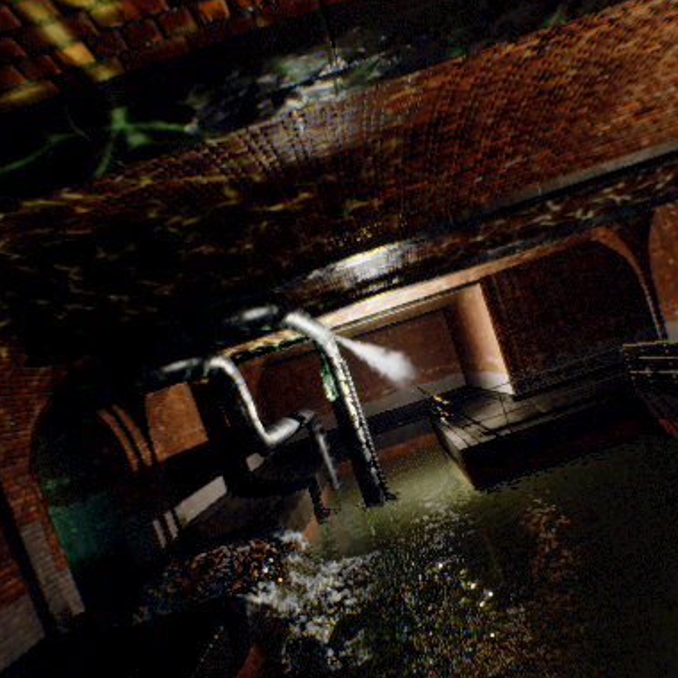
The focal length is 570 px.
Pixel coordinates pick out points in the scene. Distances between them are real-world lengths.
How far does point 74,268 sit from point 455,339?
69.9 ft

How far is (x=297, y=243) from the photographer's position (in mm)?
7369

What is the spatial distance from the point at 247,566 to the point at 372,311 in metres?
8.76

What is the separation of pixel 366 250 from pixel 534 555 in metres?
11.2

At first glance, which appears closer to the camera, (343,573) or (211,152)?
(211,152)

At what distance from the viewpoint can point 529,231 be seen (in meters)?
12.2

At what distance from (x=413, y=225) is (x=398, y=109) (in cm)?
291

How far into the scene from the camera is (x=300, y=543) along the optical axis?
14213 millimetres

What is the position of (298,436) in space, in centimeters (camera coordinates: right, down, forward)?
(-182, 485, 2769)

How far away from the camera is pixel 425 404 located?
27.1 metres

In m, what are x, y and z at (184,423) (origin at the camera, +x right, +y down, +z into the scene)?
(-4.15, 2.43, 16.04)

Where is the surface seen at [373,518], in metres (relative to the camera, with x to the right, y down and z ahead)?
(1.14, 5.62, 17.15)

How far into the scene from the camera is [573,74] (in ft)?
17.7

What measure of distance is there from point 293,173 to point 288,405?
22.7m

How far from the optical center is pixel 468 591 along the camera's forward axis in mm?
16834

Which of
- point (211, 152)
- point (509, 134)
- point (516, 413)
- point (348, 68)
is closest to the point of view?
point (348, 68)

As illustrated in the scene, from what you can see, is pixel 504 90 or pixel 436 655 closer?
pixel 504 90

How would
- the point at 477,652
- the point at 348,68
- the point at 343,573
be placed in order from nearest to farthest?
1. the point at 348,68
2. the point at 477,652
3. the point at 343,573

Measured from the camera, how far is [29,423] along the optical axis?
873 centimetres

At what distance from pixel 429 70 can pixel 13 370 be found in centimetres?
659

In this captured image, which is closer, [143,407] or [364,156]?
[364,156]

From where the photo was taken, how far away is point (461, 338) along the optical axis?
24.3 metres

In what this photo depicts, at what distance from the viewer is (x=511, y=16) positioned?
10.2 feet
